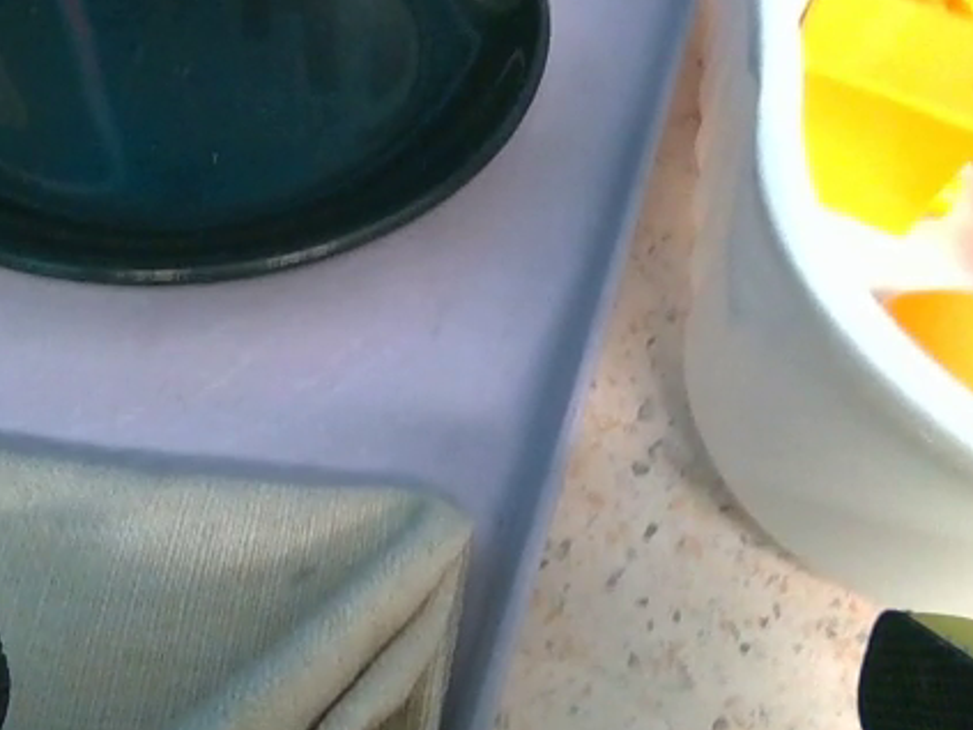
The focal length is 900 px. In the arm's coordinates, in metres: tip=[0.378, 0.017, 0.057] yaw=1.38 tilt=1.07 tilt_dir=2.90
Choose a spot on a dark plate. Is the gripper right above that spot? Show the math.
Dark plate: pixel (129, 33)
Spot straight below the gripper: (412, 708)
Error right in the image ≈ -0.061 m
Error up in the image ≈ 0.132 m
Image right, in the arm's axes = (cos(yaw), sin(yaw)) = (cos(1.38), sin(1.38)) = (0.190, 0.982)
Image up, in the arm's axes = (-sin(yaw), cos(yaw)) = (-0.982, 0.190)
Move = error right * image right + error up * image up = -0.061 * (0.190, 0.982) + 0.132 * (-0.982, 0.190) = (-0.141, -0.035) m
Goal = tip + move = (0.378, 0.017) + (-0.141, -0.035) = (0.237, -0.018) m
Length of the move = sqrt((-0.141)^2 + (-0.035)^2) = 0.145 m
Lined up (within 0.02 m)? 0.145 >= 0.02, so no
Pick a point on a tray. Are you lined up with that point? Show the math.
Tray: pixel (422, 360)
Spot straight below the gripper: (412, 708)
Error right in the image ≈ 0.002 m
Error up in the image ≈ 0.063 m
Image right, in the arm's axes = (cos(yaw), sin(yaw)) = (cos(1.38), sin(1.38)) = (0.190, 0.982)
Image up, in the arm's axes = (-sin(yaw), cos(yaw)) = (-0.982, 0.190)
Move = error right * image right + error up * image up = 0.002 * (0.190, 0.982) + 0.063 * (-0.982, 0.190) = (-0.061, 0.014) m
Goal = tip + move = (0.378, 0.017) + (-0.061, 0.014) = (0.317, 0.031) m
Length of the move = sqrt((-0.061)^2 + 0.014^2) = 0.063 m
Lined up (within 0.02 m)? 0.063 >= 0.02, so no
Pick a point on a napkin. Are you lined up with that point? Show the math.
Napkin: pixel (231, 643)
Spot straight below the gripper: (412, 708)
Error right in the image ≈ -0.024 m
Error up in the image ≈ 0.009 m
Image right, in the arm's axes = (cos(yaw), sin(yaw)) = (cos(1.38), sin(1.38)) = (0.190, 0.982)
Image up, in the arm's axes = (-sin(yaw), cos(yaw)) = (-0.982, 0.190)
Move = error right * image right + error up * image up = -0.024 * (0.190, 0.982) + 0.009 * (-0.982, 0.190) = (-0.013, -0.022) m
Goal = tip + move = (0.378, 0.017) + (-0.013, -0.022) = (0.365, -0.005) m
Length of the move = sqrt((-0.013)^2 + (-0.022)^2) = 0.026 m
Lined up (within 0.02 m)? 0.026 >= 0.02, so no
